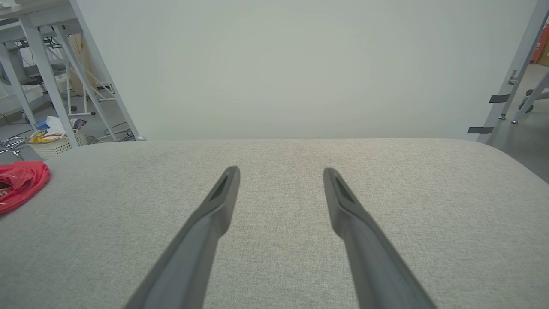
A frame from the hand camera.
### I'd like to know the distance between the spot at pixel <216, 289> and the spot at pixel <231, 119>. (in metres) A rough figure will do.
0.56 meters.

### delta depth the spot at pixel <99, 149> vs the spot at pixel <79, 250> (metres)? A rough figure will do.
0.26 meters.

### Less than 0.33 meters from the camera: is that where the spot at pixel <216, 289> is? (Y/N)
Y.

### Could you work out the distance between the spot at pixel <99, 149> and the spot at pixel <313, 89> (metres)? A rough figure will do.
0.58 meters.

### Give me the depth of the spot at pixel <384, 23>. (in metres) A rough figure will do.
0.48 meters.

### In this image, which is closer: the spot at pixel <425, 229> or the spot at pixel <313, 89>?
The spot at pixel <425, 229>.

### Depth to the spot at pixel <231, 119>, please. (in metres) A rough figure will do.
0.71 meters.

